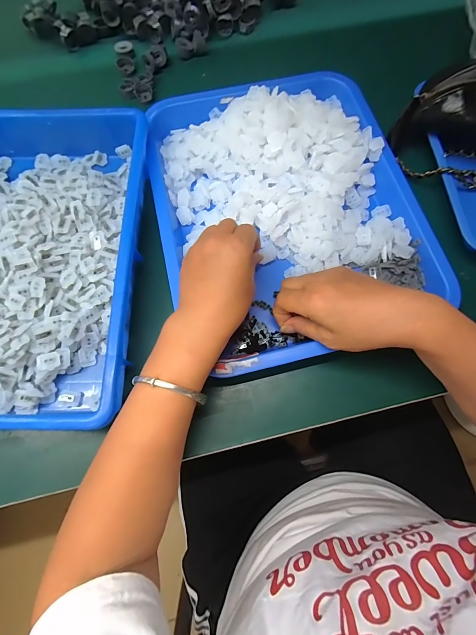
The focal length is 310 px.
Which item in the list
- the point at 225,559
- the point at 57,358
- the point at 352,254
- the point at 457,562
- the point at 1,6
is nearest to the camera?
the point at 457,562

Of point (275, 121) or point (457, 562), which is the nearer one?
point (457, 562)

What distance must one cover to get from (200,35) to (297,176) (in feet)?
1.058

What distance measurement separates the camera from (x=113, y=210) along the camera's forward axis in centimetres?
37.7

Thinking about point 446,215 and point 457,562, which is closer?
point 457,562

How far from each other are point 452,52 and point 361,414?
24.18 inches

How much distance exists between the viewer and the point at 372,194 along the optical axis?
1.335 ft

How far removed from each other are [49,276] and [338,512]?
432 mm

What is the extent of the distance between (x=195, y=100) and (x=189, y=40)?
169mm

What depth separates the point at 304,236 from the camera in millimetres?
365

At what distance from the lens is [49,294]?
1.110 ft

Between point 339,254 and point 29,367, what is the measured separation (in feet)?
1.183

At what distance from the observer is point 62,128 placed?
406 mm

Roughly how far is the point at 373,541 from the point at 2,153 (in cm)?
65.4

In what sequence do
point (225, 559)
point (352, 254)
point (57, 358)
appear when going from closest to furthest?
point (57, 358) < point (352, 254) < point (225, 559)

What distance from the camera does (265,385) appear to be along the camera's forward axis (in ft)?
1.080

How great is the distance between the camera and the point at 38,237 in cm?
34.4

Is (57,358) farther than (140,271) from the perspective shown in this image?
No

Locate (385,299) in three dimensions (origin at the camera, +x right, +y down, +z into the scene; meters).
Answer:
(0.124, -0.015, 0.258)

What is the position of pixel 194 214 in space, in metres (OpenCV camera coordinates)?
(-0.056, -0.130, 0.392)

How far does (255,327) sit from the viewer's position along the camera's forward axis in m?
0.349

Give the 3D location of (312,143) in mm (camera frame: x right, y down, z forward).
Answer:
(95, -223, 395)

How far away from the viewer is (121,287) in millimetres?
302
